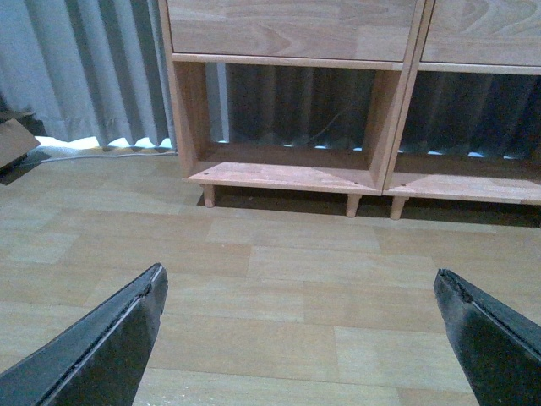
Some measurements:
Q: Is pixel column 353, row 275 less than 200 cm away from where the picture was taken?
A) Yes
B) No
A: A
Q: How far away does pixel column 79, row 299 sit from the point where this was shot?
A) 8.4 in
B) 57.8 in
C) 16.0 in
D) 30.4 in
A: D
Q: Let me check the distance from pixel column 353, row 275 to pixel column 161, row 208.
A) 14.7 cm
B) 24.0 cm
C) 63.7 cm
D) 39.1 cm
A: C
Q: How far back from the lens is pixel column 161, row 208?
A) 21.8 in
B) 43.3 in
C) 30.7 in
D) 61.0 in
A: B
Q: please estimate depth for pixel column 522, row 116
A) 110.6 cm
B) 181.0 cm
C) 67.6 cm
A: A
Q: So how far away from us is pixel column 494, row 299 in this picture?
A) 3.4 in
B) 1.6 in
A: A
